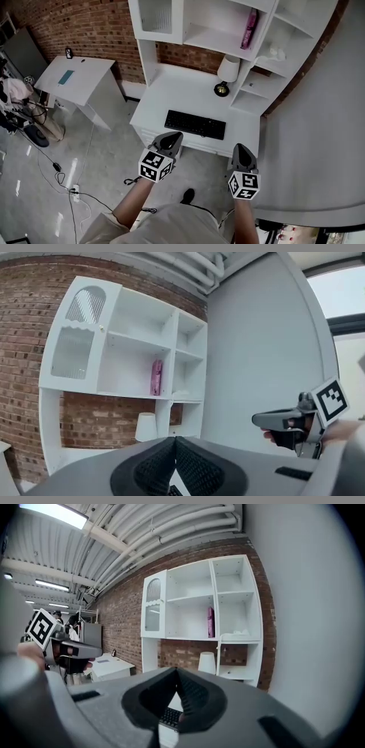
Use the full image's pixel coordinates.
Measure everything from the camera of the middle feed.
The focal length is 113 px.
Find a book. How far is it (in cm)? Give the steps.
Location: (157, 378)
Edges: (154, 395), (158, 359)
Apparent size = sqrt((158 - 154)^2 + (395 - 359)^2) = 36 px
Real size: about 24.0 cm
Distance from the camera = focal length * real size / apparent size = 113 * 24.0 / 36 = 75.3 cm
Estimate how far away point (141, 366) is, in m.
0.840
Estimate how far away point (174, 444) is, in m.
0.103
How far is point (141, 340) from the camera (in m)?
0.610
